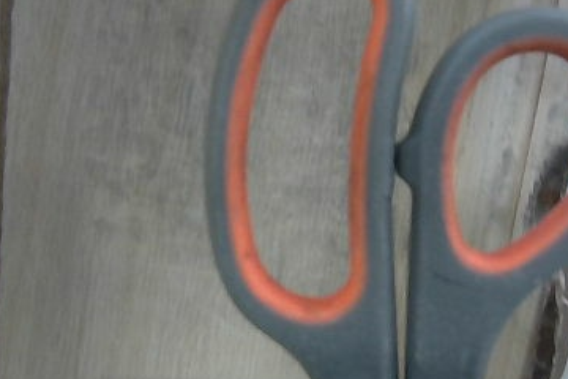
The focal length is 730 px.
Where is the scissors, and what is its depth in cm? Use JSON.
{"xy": [467, 289], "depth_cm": 13.2}
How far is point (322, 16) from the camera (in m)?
0.25
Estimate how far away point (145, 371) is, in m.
0.26
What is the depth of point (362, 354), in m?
0.14
